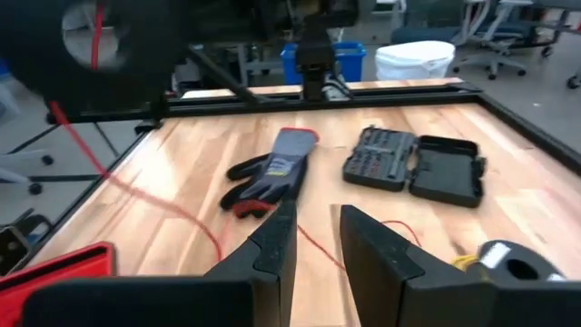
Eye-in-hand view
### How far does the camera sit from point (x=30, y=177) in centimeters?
Around 194 cm.

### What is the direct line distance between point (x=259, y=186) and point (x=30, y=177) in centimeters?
Around 229 cm.

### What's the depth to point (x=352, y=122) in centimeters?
Around 61 cm.

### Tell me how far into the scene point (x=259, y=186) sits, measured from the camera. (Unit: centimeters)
Around 41 cm.

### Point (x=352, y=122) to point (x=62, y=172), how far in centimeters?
Around 218 cm.

